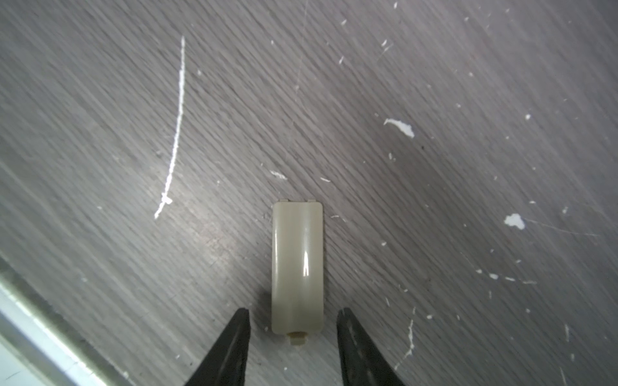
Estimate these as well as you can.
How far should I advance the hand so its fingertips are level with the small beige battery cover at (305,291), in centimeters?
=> 0.7 cm
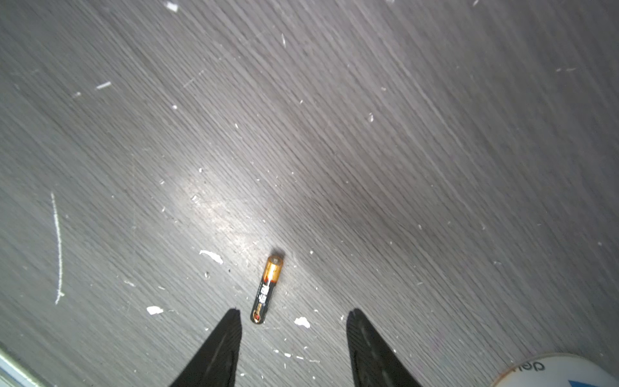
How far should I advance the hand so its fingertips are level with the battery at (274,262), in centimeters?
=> 4.2 cm
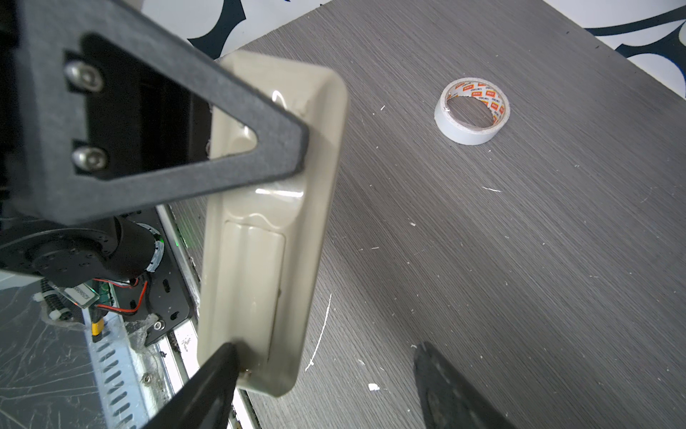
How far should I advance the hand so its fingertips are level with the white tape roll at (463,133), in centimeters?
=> 27.6 cm
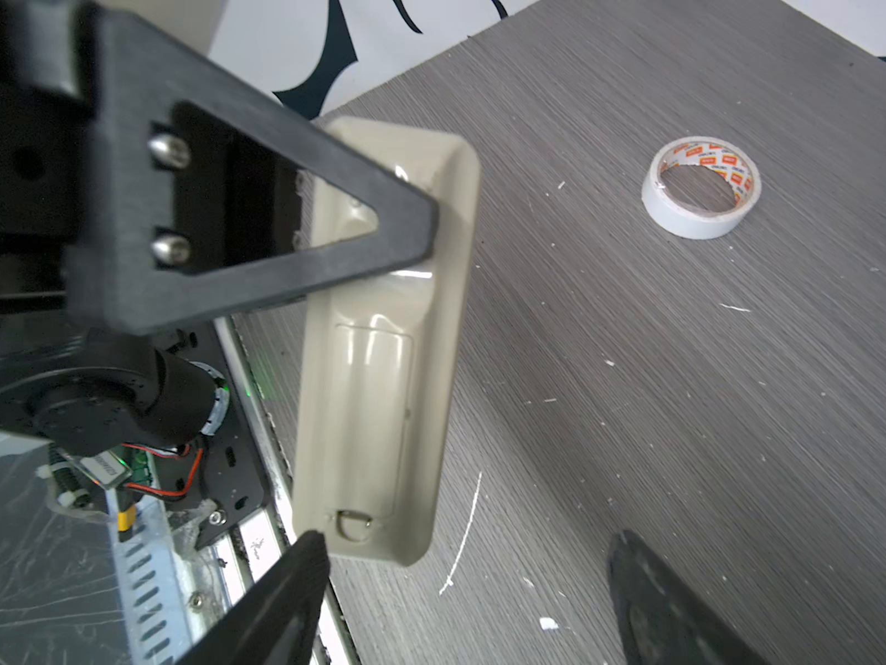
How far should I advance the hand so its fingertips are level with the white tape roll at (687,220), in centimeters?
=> 26.8 cm
